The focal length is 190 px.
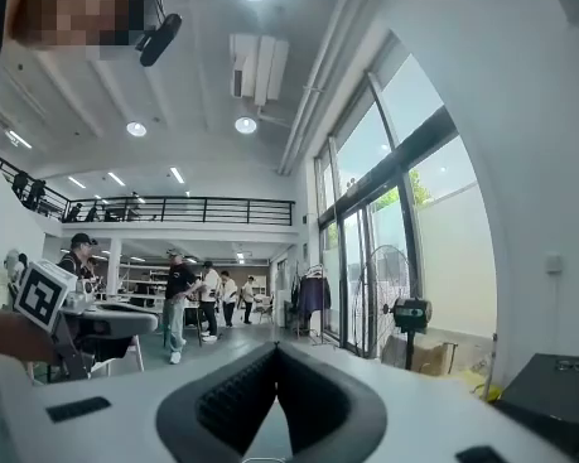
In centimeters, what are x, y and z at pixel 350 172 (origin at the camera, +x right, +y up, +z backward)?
(111.1, 109.5, -340.2)

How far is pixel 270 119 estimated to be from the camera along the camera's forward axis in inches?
171.94

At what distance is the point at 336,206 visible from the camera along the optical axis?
3.64m

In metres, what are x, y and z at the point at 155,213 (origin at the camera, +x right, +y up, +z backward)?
(-3.885, 0.588, -4.832)

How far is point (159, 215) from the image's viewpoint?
189.46 inches

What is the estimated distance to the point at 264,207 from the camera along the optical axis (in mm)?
5559

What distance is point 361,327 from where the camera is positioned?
8.619 feet

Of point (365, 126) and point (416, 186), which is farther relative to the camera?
point (365, 126)

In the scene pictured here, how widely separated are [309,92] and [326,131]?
997 mm

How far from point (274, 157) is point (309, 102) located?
2.37 m

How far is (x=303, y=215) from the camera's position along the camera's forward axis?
16.160 ft

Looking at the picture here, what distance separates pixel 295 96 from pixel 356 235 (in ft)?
11.04

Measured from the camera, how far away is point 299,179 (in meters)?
5.39

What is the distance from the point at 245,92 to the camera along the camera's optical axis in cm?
362.4

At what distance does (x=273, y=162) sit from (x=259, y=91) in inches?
94.13

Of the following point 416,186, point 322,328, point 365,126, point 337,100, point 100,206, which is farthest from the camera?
point 100,206

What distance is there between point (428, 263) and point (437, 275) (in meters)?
0.17

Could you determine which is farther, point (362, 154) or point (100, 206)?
point (100, 206)

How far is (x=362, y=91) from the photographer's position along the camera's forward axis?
289.7cm

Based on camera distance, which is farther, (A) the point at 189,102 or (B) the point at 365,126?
(A) the point at 189,102

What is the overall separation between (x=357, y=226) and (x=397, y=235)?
86.0 centimetres

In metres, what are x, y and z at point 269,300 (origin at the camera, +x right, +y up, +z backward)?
(-0.643, -2.249, -5.876)

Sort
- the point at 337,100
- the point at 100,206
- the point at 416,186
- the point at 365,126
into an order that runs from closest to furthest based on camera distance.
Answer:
1. the point at 416,186
2. the point at 365,126
3. the point at 337,100
4. the point at 100,206
